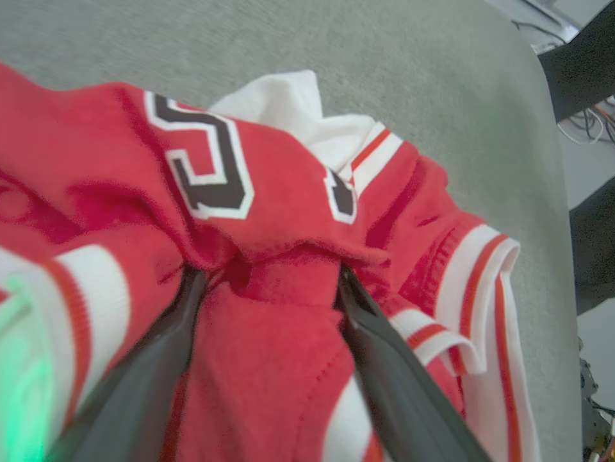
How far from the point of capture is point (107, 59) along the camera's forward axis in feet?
0.45

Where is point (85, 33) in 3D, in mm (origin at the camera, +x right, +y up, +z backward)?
(-110, 99, -140)

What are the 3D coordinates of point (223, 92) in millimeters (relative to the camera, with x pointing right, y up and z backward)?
(-42, 69, -152)

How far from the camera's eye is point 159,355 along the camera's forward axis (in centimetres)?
7.1

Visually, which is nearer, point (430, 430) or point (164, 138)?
point (430, 430)

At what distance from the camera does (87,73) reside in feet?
0.43

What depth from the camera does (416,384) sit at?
0.07 meters

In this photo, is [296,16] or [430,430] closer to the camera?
[430,430]

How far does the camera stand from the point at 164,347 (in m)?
0.07

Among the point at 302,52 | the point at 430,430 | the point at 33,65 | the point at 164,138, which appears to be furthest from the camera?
the point at 302,52

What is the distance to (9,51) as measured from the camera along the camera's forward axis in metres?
0.12

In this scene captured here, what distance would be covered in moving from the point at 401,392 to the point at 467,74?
0.25 metres

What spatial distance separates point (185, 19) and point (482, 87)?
0.21 meters

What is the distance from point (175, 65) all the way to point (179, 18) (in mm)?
38

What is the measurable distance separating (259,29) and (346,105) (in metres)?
0.07

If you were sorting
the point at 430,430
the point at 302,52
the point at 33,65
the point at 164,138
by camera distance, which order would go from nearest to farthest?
the point at 430,430
the point at 164,138
the point at 33,65
the point at 302,52

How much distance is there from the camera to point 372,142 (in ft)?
0.45

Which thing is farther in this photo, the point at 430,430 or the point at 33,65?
the point at 33,65

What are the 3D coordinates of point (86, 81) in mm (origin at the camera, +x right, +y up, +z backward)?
(-100, 68, -130)

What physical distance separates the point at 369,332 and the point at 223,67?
14.6 cm

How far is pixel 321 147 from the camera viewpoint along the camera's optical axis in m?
0.13

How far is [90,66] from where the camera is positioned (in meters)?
0.13
